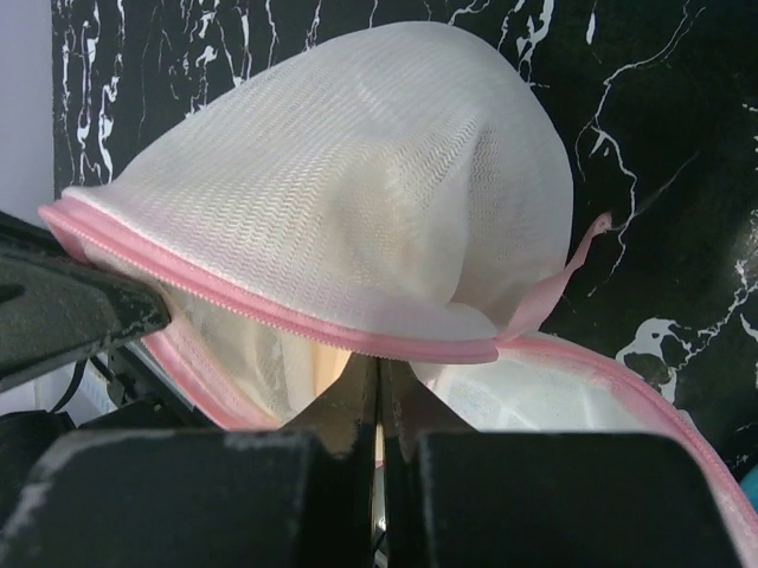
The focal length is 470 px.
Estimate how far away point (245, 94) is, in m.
0.133
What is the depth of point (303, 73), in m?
0.137
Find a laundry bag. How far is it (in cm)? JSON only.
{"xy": [370, 200], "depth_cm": 12.2}
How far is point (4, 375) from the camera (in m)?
0.123
